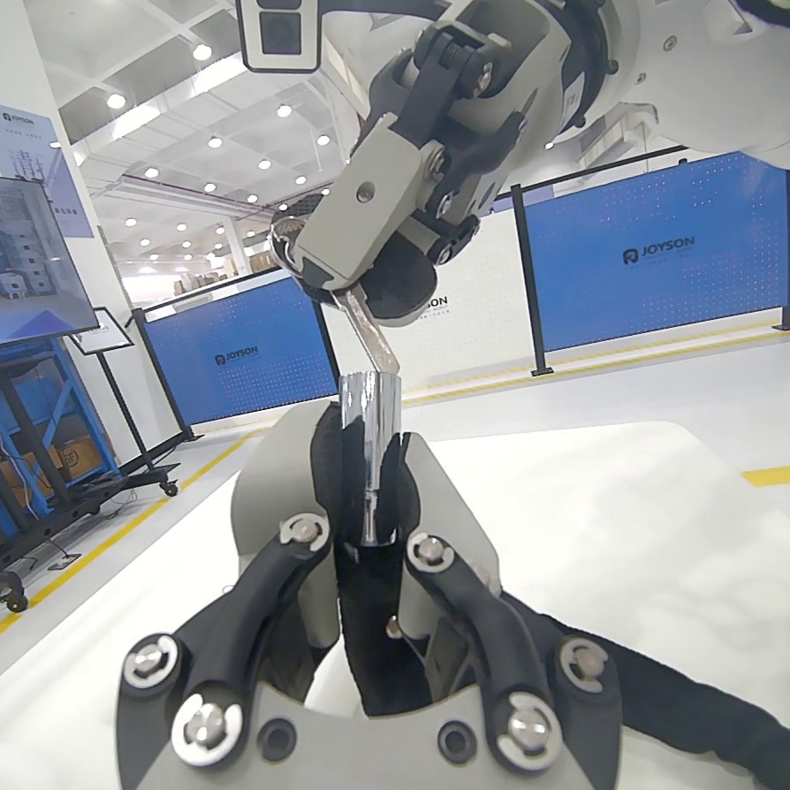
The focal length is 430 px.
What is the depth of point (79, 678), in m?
0.259
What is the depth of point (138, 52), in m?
3.462
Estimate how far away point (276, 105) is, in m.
4.564
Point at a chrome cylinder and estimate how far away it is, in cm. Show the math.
Location: (369, 398)
Opposite edges: (370, 371), (370, 546)
Apparent size = 546 - 371 = 175 px
Actual size: about 5.0 cm
Distance = focal length * actual size / apparent size = 430 * 5.0 / 175 = 12.3 cm
